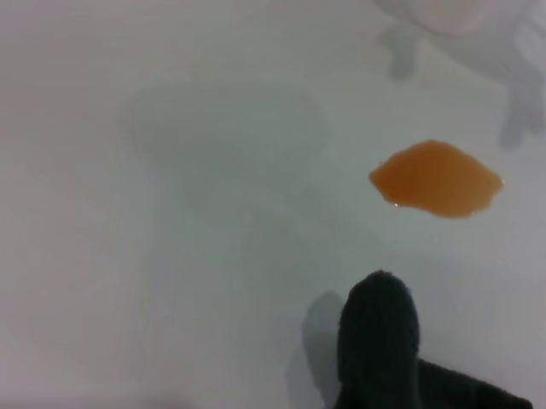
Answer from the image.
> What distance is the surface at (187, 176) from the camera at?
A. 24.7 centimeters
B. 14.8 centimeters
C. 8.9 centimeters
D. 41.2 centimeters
A
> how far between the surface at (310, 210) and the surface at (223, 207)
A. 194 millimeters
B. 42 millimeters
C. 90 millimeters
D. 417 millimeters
B
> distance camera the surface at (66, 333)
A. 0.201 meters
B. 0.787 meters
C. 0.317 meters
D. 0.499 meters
A
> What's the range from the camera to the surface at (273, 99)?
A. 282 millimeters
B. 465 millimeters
A
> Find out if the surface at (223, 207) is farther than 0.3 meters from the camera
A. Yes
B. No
B
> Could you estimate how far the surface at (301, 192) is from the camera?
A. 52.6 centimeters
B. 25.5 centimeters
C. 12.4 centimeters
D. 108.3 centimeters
B
